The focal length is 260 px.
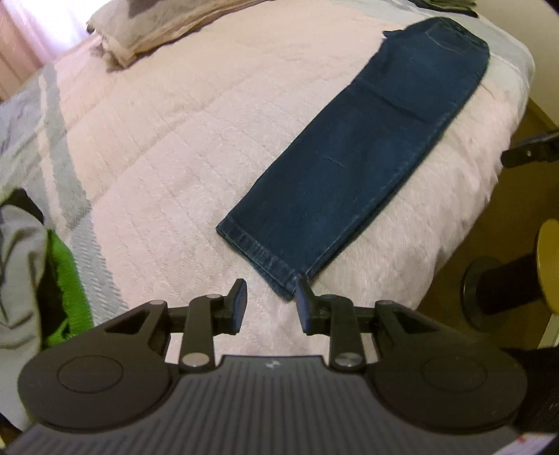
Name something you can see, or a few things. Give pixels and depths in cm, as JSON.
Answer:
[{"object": "jeans", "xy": [353, 168], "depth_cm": 31.7}, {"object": "pink blanket", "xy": [196, 147], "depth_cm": 38.5}]

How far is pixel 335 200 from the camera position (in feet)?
0.99

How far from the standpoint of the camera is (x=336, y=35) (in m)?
0.49

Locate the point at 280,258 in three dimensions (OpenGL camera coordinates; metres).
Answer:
(0.003, -0.030, -0.287)

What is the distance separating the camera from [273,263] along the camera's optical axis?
11.27 inches

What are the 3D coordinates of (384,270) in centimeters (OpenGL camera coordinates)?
(11.9, -4.3, -27.0)

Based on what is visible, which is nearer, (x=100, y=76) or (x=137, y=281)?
(x=137, y=281)

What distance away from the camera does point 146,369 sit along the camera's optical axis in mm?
55

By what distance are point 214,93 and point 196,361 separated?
0.49 meters

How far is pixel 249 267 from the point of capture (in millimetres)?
295

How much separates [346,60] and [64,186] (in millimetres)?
646

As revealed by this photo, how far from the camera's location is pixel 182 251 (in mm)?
314

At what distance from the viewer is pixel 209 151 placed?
0.38 metres

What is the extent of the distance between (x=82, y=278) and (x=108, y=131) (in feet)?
1.05

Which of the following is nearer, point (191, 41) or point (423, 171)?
point (423, 171)

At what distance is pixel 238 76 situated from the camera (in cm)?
45.1

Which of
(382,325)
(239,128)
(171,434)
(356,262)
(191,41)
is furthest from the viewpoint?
(191,41)

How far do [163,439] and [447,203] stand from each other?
36.2 cm
